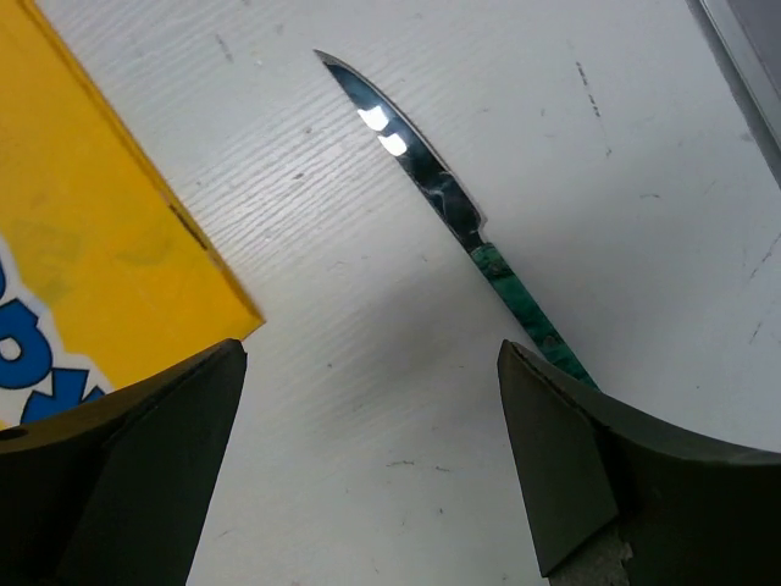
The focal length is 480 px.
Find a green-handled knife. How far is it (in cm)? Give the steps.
Location: (397, 133)
Endpoints: (448, 225), (474, 205)
Apparent span = √((474 - 448)² + (225 - 205)²) = 33 px
Real span ≈ 1.6 cm
Depth = focal length × real span / apparent span = 480 × 1.6 / 33 = 23.3 cm
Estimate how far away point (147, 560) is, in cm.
9.2
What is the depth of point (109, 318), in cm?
25.4
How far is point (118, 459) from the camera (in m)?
0.082
